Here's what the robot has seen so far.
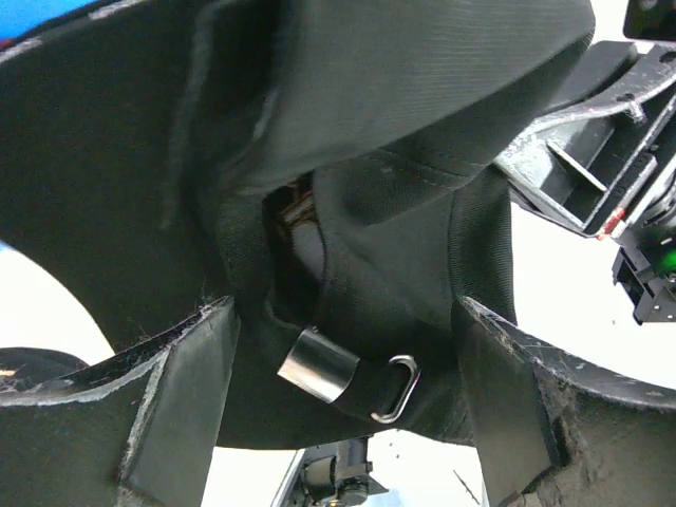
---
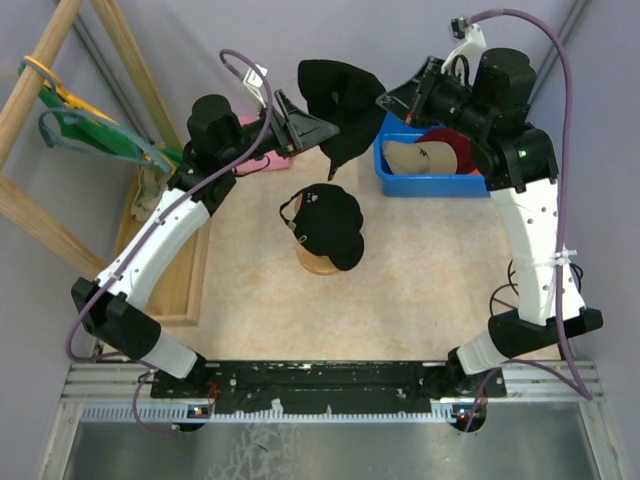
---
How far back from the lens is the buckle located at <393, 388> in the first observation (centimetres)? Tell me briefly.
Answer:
Approximately 16.3 centimeters.
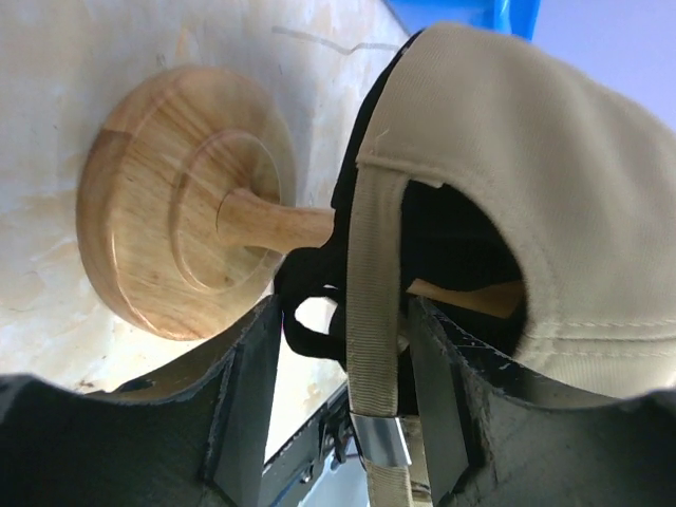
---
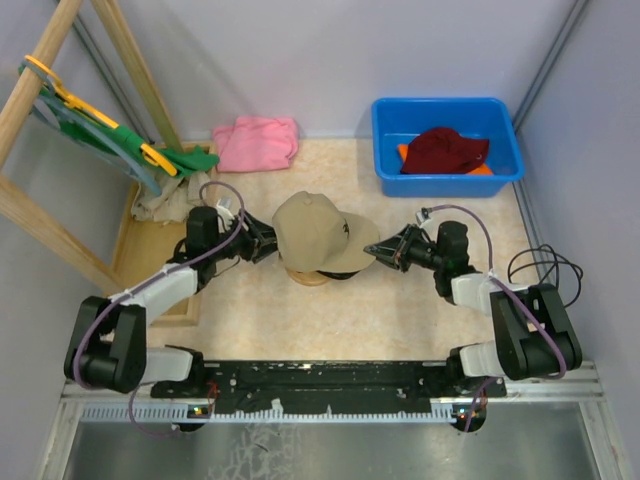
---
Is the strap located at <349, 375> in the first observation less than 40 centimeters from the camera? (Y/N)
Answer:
Y
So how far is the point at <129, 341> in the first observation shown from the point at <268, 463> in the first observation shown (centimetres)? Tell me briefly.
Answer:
Around 52.9 centimeters, point to point.
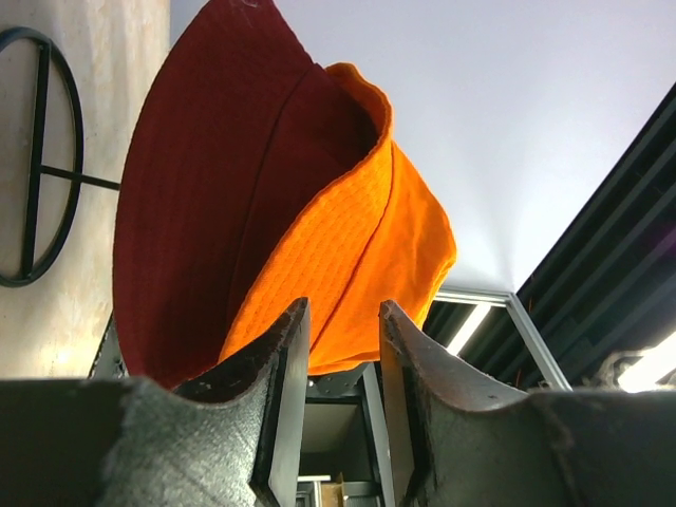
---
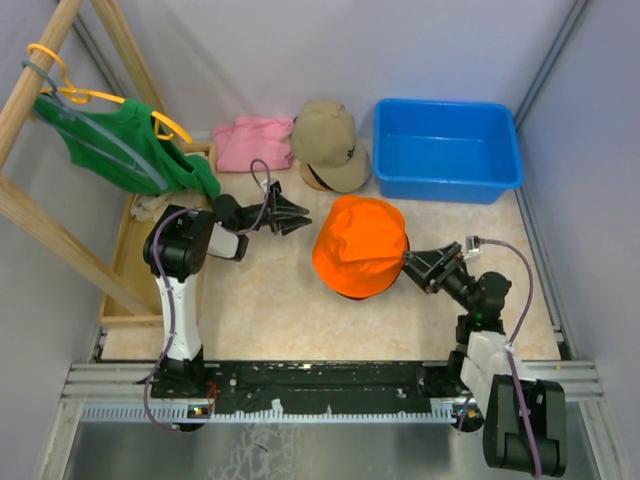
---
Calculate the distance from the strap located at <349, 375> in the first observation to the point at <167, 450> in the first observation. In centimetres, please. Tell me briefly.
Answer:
It comes to 8.2 centimeters.
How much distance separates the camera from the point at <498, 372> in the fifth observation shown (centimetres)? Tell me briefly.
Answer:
Around 319.2 centimeters.
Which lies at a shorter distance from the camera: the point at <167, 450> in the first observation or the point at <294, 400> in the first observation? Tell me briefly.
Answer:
The point at <167, 450> in the first observation, I think.
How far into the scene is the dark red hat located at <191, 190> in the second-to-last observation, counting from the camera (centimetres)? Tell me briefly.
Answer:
18.0 centimeters, roughly.
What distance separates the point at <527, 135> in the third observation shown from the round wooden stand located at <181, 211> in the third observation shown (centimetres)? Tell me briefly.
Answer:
approx 16.1 centimeters
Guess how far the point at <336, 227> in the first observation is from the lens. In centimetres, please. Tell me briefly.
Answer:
Its depth is about 15.9 centimeters.
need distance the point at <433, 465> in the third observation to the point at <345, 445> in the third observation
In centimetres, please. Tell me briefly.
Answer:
The distance is about 55.1 centimeters.
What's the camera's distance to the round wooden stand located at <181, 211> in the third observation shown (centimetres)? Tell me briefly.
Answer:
That's 20.7 centimeters.
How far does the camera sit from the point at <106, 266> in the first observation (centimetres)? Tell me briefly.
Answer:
The point at <106, 266> in the first observation sits about 15.4 centimeters away.
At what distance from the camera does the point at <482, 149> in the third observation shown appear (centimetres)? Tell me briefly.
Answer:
Maybe 12.7 centimeters.
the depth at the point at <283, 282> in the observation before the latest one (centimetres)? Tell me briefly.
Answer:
19.4 centimeters.
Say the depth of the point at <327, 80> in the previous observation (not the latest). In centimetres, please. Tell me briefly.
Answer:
I'd say 20.9 centimeters.
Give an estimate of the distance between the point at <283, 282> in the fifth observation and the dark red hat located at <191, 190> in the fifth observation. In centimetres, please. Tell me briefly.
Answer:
Roughly 5.8 centimeters in a straight line.
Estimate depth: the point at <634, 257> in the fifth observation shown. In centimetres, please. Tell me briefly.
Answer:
I'd estimate 223.8 centimeters.
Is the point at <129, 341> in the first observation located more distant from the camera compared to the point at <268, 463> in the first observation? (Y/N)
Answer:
N
